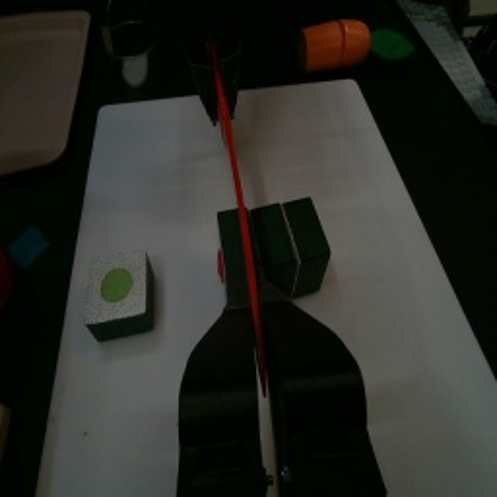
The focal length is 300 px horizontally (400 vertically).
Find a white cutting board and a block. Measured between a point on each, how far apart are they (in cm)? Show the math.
White cutting board: at (160, 179), depth ≈ 24.0 cm
Block: at (119, 296), depth ≈ 17.6 cm
Offset in the image plane ≈ 6.4 cm
Depth offset = 24.0 - 17.6 = 6.4 cm
Distance = sqrt(offset in the image plane^2 + depth offset^2) = sqrt(6.4^2 + 6.4^2) = 9.1 cm
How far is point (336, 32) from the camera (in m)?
0.284
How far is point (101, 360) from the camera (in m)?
0.178
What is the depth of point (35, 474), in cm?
15.3
